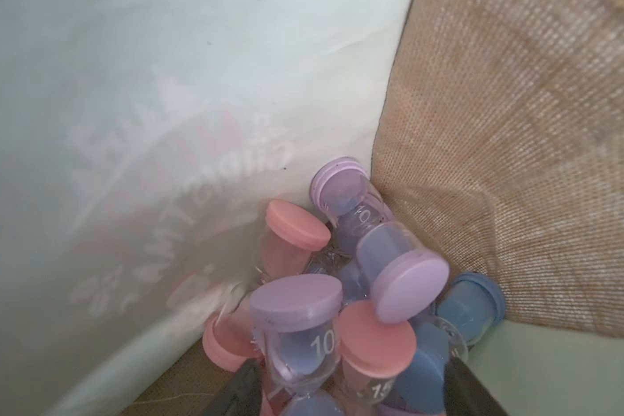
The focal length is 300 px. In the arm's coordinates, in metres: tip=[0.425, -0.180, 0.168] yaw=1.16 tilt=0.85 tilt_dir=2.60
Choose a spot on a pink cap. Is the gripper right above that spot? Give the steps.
Pink cap: pixel (291, 222)
Spot straight below the gripper: (318, 347)
Offset right in the image ≈ -0.016 m
Offset up in the image ≈ 0.059 m
Image right, in the arm's axes = (cos(yaw), sin(yaw)) = (cos(1.16), sin(1.16)) = (0.399, 0.917)
Image up, in the arm's axes = (-sin(yaw), cos(yaw)) = (-0.917, 0.399)
Move = offset right × image right + offset up × image up = -0.016 × (0.399, 0.917) + 0.059 × (-0.917, 0.399) = (-0.060, 0.009) m
Target = tip + move = (0.425, -0.180) + (-0.060, 0.009) = (0.365, -0.171) m
Length of the move = √((-0.060)² + 0.009²) = 0.061 m
Lined up (within 0.02 m)? 0.061 ≥ 0.02, so no
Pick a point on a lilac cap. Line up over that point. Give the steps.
Lilac cap: pixel (294, 303)
Spot straight below the gripper: (318, 347)
Offset right in the image ≈ -0.013 m
Offset up in the image ≈ 0.017 m
Image right, in the arm's axes = (cos(yaw), sin(yaw)) = (cos(1.16), sin(1.16)) = (0.399, 0.917)
Image up, in the arm's axes = (-sin(yaw), cos(yaw)) = (-0.917, 0.399)
Move = offset right × image right + offset up × image up = -0.013 × (0.399, 0.917) + 0.017 × (-0.917, 0.399) = (-0.021, -0.005) m
Target = tip + move = (0.425, -0.180) + (-0.021, -0.005) = (0.404, -0.185) m
Length of the move = √((-0.021)² + (-0.005)²) = 0.022 m
Lined up before moving (within 0.02 m)? 0.022 ≥ 0.02, so no
